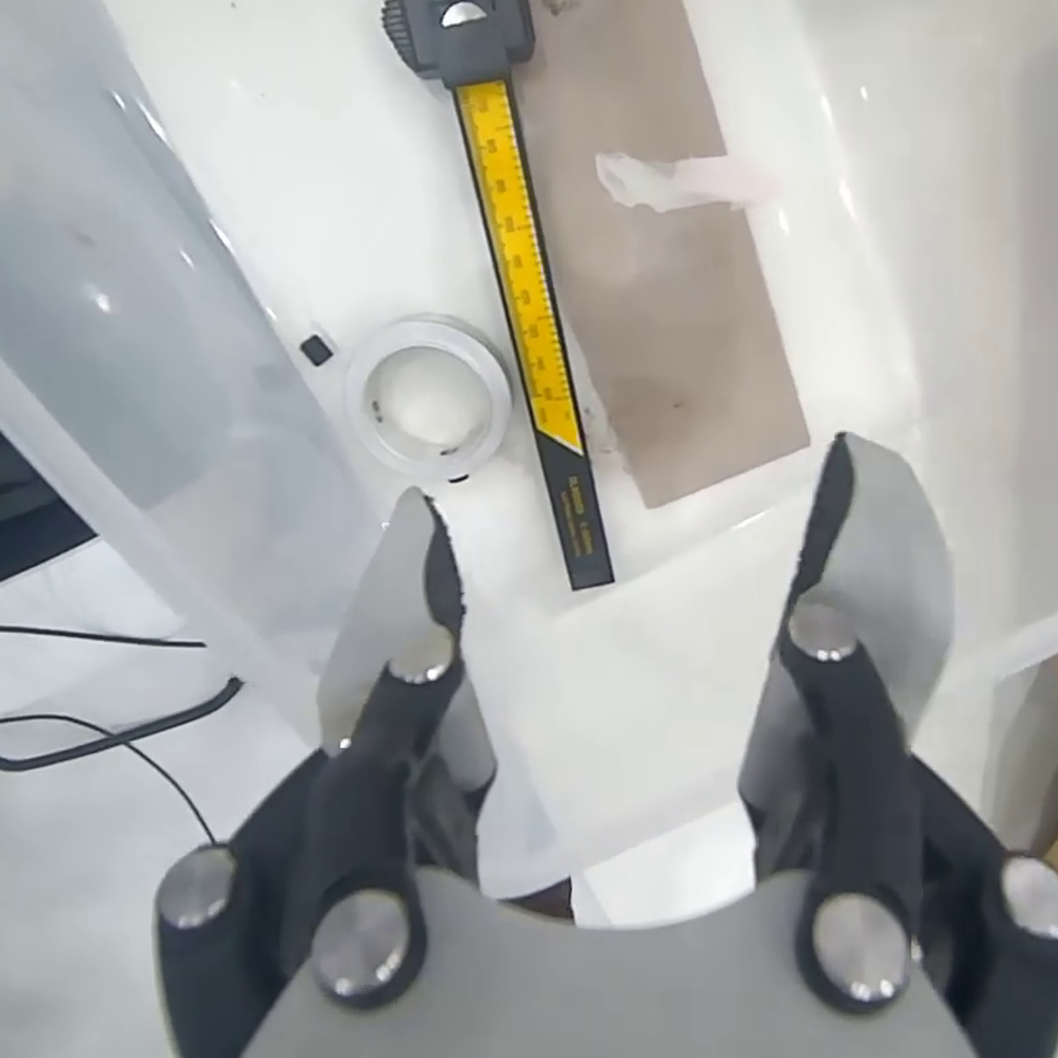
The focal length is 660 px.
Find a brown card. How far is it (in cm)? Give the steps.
Pixel: (664, 303)
Edge pixels: (531, 168), (714, 114)
Size in pixels = √((714 − 531)² + (168 − 114)²) = 191 px
True size ≈ 5.4 cm
Depth = focal length × true size ÷ size in pixels = 660 × 5.4 ÷ 191 = 18.7 cm
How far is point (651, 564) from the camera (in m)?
0.242
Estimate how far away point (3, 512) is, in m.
0.632
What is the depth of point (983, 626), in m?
0.165
